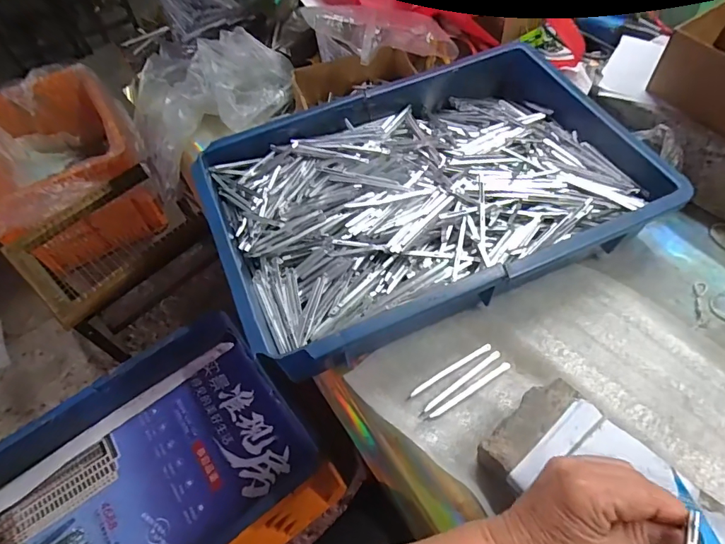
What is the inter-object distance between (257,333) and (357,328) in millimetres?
87

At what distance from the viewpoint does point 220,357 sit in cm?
71.7

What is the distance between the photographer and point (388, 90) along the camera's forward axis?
529mm

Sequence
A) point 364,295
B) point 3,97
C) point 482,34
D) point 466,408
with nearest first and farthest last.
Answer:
1. point 466,408
2. point 364,295
3. point 482,34
4. point 3,97

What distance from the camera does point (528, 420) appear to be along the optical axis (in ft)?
1.167

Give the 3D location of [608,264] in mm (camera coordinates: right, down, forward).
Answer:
(257, -8, 479)

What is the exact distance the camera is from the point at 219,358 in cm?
71.7

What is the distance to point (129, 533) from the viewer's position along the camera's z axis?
589mm

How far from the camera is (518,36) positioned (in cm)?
66.1

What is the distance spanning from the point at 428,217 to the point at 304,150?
0.160 metres

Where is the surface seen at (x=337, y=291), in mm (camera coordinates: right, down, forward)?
(-24, 19, 440)

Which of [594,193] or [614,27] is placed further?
[614,27]

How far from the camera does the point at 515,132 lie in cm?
51.7

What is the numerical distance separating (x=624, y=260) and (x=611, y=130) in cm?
13.8

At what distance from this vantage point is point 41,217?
0.876 meters

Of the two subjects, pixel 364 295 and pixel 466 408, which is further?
pixel 364 295

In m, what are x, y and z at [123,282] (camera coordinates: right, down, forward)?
(-0.401, 0.017, 0.768)

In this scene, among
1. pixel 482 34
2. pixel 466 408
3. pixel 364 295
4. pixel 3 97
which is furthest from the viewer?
pixel 3 97

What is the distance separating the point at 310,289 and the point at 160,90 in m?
0.418

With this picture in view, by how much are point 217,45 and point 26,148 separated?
0.877 metres

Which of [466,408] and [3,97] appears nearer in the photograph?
[466,408]

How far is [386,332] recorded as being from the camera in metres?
0.431

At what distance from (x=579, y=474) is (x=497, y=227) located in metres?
0.255
